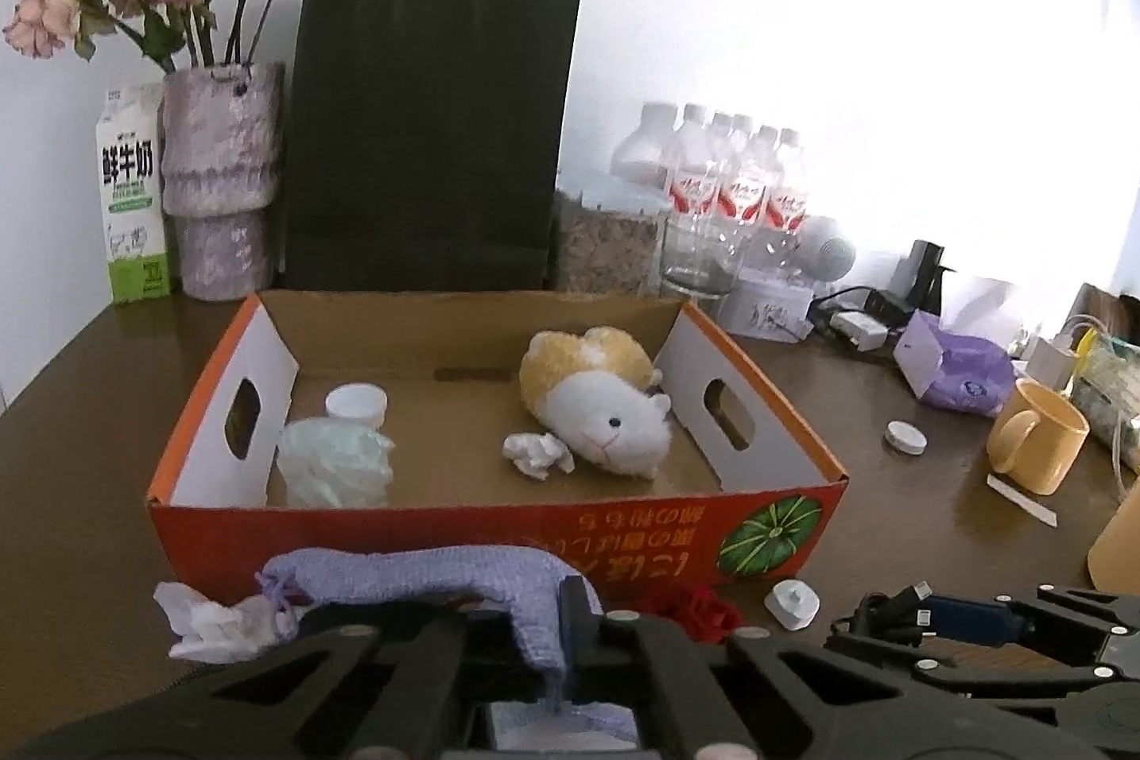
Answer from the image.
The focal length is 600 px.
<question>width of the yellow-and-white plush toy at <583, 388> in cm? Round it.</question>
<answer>11 cm.</answer>
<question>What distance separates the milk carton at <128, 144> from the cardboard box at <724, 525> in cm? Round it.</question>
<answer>63 cm.</answer>
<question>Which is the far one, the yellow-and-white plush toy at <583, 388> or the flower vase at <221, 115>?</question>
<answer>The flower vase.</answer>
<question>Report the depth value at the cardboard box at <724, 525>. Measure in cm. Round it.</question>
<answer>27 cm.</answer>
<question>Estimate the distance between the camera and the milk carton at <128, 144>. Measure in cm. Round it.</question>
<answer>42 cm.</answer>
